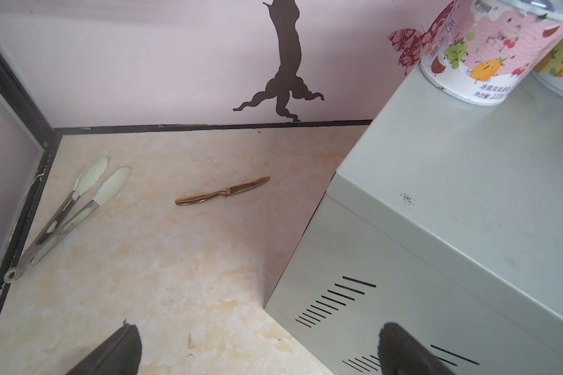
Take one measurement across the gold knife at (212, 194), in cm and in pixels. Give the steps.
True span ≈ 20.3 cm
Edge pixels: (176, 204), (266, 181)
Span in the image = √((266 - 176)² + (204 - 181)²) = 93 px
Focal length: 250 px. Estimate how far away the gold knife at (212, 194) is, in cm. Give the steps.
Depth = focal length · true span / span in the image = 250 · 20.3 / 93 = 54.6 cm
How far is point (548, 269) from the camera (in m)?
0.128
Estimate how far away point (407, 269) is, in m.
0.160
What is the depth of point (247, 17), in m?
0.519
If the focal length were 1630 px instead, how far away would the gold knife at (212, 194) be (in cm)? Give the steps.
Depth = focal length · true span / span in the image = 1630 · 20.3 / 93 = 355.8 cm
